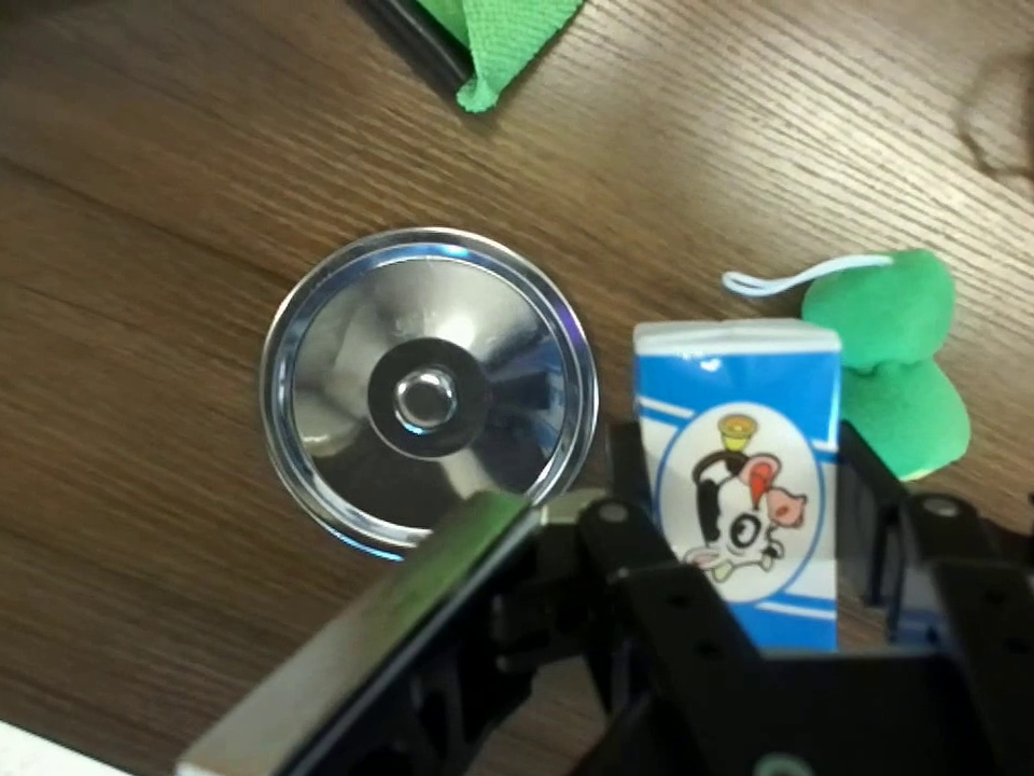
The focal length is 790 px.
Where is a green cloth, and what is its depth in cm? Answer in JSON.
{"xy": [502, 55], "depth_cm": 22.0}
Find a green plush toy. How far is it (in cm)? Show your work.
Pixel: (885, 305)
Opposite edges: (864, 267), (945, 465)
Apparent span = √((945 − 864)² + (465 − 267)²) = 214 px
True span ≈ 6.1 cm
Depth = focal length × true span ÷ apparent span = 790 × 6.1 ÷ 214 = 22.5 cm
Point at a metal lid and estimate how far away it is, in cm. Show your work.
Pixel: (430, 368)
Opposite edges: (267, 443), (577, 318)
Apparent span = √((577 − 267)² + (443 − 318)²) = 334 px
True span ≈ 10.0 cm
Depth = focal length × true span ÷ apparent span = 790 × 10.0 ÷ 334 = 23.7 cm
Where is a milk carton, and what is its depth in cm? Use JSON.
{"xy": [737, 378], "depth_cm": 14.6}
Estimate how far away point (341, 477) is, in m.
0.239
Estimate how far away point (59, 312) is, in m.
0.231
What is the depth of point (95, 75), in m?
0.224
